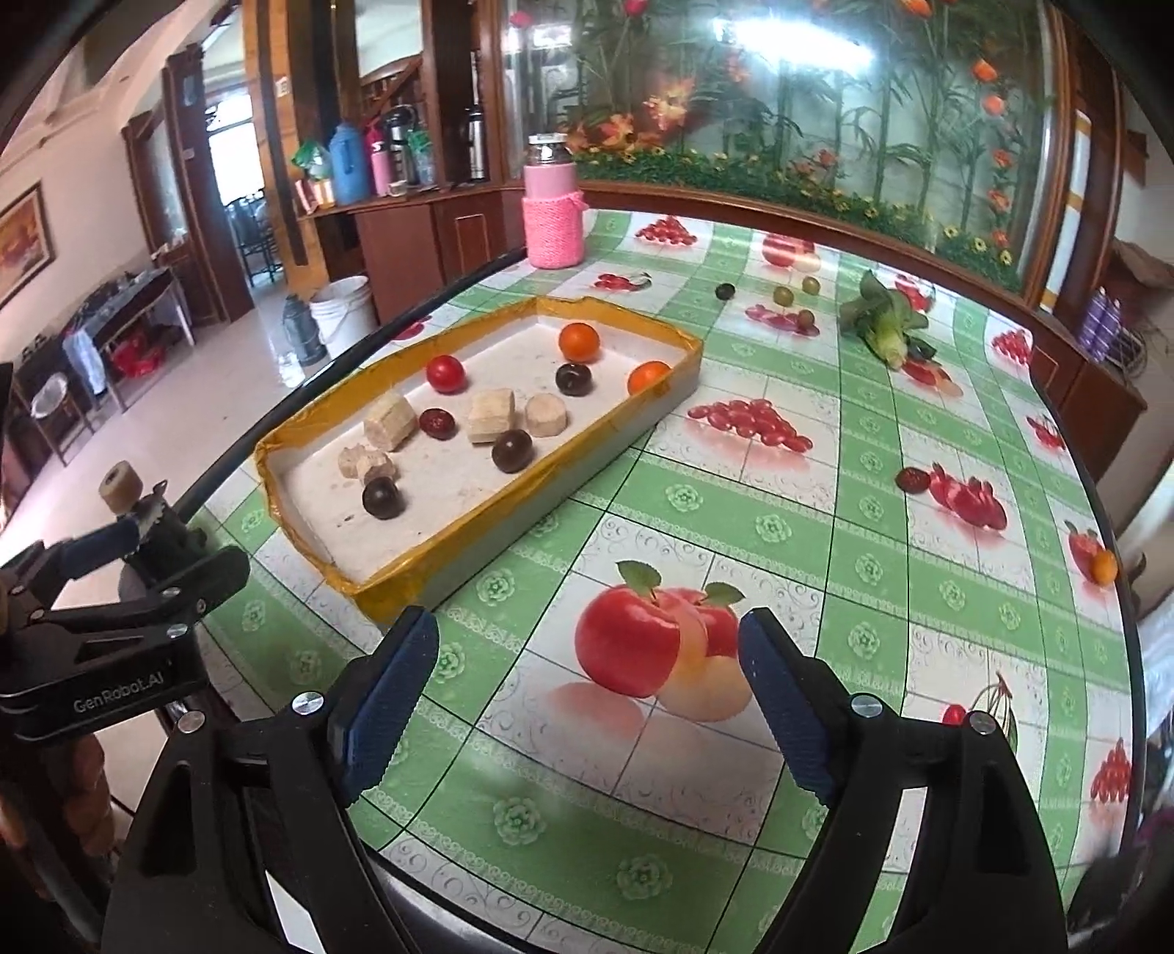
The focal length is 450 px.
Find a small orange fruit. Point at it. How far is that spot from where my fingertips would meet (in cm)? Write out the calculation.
Where the fingertips would meet: pixel (586, 614), depth ≈ 12.9 cm
Small orange fruit: pixel (650, 372), depth ≈ 30.6 cm
Forward = object depth − fingertip depth = 30.6 − 12.9 = 17.7 cm
Right of the fingertips ≈ 4.6 cm
Down from the fingertips ≈ -11.9 cm
Total distance = √(forward² + right² + down²) = √(17.7² + 4.6² + (-11.9)²) = 21.8 cm
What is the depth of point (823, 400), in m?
0.34
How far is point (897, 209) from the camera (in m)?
0.88
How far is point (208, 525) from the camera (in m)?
0.26
